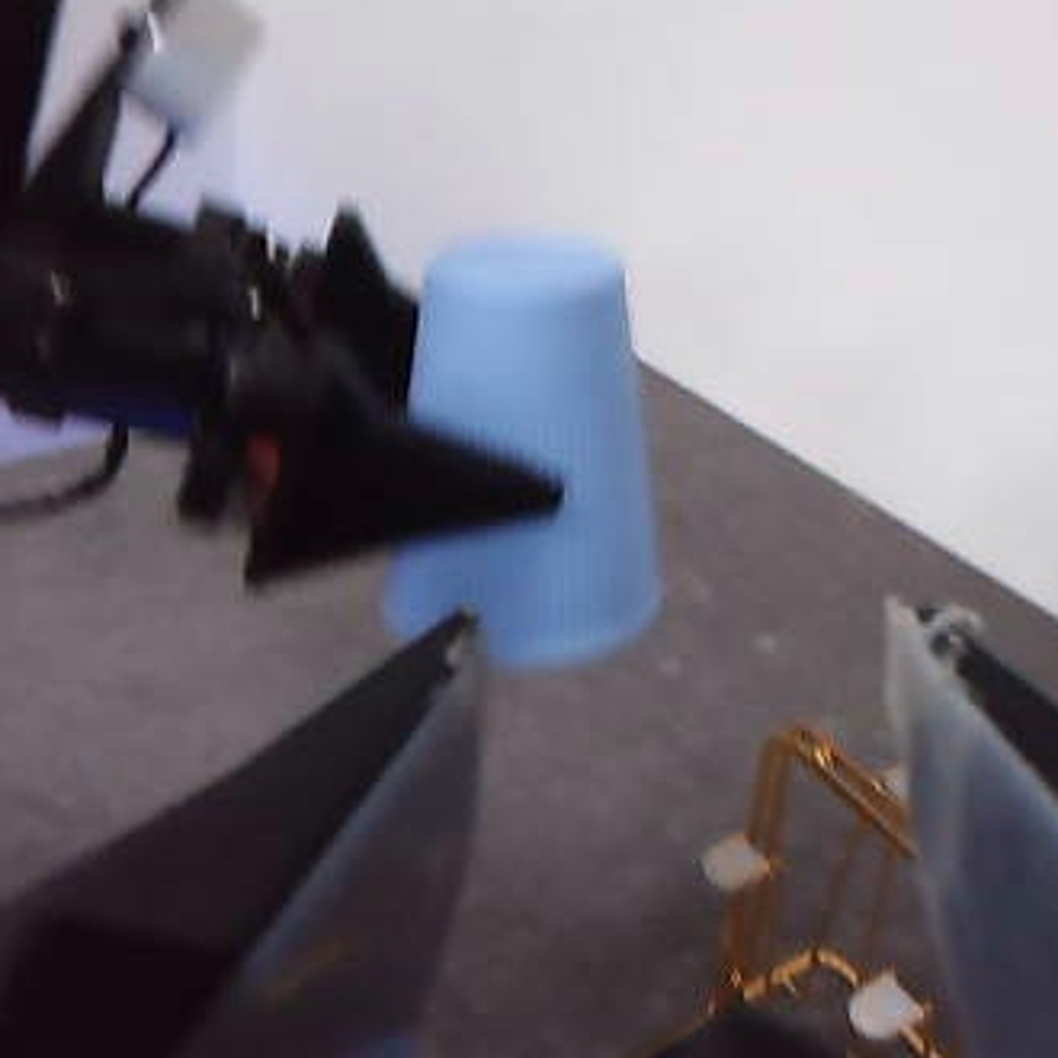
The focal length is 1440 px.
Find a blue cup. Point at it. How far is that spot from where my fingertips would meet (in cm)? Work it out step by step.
Where the fingertips would meet: at (729, 714), depth ≈ 12.3 cm
Blue cup: at (524, 357), depth ≈ 36.6 cm
Ahead = object depth - fingertip depth = 36.6 - 12.3 = 24.3 cm
Right of the fingertips ≈ -5.0 cm
Down from the fingertips ≈ -3.2 cm
Total distance = sqrt(ahead^2 + right^2 + down^2) = sqrt(24.3^2 + (-5.0)^2 + (-3.2)^2) = 25.0 cm
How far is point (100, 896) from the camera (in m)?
0.079
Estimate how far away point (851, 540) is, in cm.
102.5
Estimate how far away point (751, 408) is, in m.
1.130
